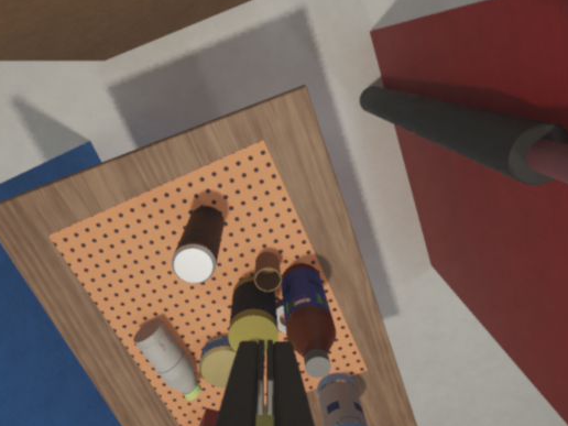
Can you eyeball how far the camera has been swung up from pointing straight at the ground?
Approximately 22°

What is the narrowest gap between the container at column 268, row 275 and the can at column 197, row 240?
Approximately 69 mm

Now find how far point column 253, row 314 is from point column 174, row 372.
Approximately 200 mm

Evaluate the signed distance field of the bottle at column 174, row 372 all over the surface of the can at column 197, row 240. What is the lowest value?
Approximately 156 mm

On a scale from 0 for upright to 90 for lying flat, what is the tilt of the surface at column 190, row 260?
Approximately 90°

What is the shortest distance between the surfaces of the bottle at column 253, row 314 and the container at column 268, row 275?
Approximately 8 mm

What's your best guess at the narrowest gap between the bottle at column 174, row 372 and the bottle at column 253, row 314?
Approximately 113 mm

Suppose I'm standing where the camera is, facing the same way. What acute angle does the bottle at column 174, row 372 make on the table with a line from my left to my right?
Approximately 64°

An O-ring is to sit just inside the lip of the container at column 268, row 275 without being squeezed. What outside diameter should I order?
Approximately 36 mm

